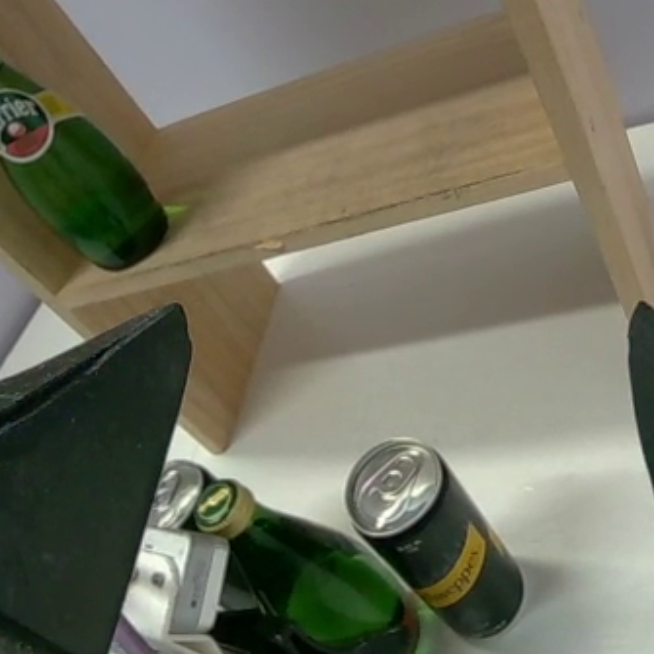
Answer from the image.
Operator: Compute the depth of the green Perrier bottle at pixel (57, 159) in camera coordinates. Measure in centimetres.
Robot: approximately 47.2 cm
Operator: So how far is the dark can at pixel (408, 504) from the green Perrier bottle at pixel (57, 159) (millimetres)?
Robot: approximately 299 mm
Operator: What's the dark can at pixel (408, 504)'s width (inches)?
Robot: approximately 2.2 in
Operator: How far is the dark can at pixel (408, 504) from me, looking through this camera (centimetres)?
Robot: approximately 38.1 cm
